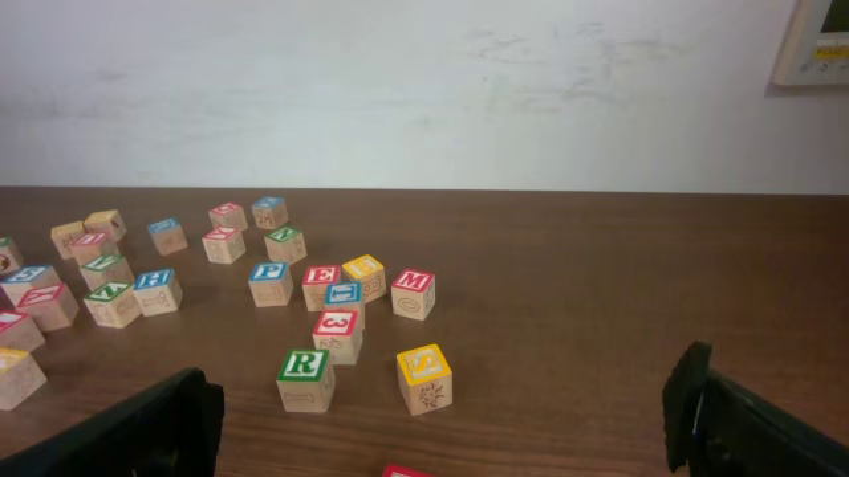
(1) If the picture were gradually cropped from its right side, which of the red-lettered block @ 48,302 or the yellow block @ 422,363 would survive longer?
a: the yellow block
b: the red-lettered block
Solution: b: the red-lettered block
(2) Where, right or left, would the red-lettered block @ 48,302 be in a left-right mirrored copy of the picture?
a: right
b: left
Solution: a: right
